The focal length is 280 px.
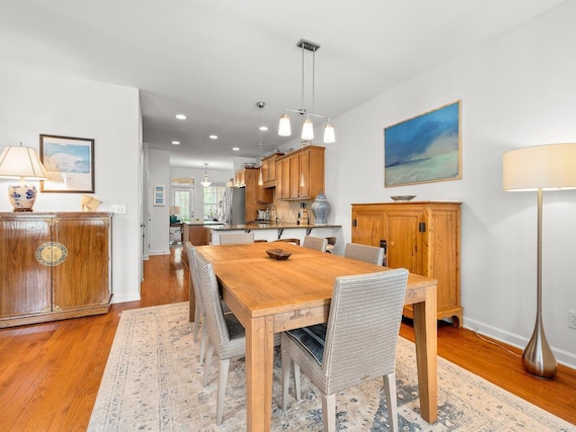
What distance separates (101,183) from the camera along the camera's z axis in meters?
3.41

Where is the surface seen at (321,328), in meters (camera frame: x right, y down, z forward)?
(0.19, 0.65, 1.60)

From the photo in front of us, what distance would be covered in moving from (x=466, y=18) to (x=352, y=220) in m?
2.19

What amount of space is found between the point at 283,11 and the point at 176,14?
2.78ft

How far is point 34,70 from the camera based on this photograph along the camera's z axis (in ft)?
10.1

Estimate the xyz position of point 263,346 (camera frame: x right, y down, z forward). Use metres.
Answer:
(-0.10, 0.52, 1.10)

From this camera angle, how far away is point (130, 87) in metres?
3.47

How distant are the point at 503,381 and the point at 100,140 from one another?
4.51m

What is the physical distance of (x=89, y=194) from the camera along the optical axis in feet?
11.0

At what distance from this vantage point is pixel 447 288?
268 cm

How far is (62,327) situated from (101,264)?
669 millimetres

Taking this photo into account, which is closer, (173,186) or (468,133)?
(468,133)

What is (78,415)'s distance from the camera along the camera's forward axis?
155cm

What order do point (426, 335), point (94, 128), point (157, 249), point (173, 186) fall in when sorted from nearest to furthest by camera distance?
point (426, 335) → point (94, 128) → point (157, 249) → point (173, 186)

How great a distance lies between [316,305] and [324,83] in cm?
297

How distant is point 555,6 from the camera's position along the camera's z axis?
2059mm

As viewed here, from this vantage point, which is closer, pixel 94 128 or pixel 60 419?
pixel 60 419

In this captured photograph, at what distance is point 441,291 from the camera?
2.63 m

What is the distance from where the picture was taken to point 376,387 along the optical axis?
5.79 ft

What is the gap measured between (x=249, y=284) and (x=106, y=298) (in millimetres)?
2496

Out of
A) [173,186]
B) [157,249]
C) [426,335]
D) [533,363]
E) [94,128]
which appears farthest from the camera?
[173,186]

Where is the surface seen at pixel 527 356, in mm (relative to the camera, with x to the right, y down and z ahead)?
(1688, 990, 1926)
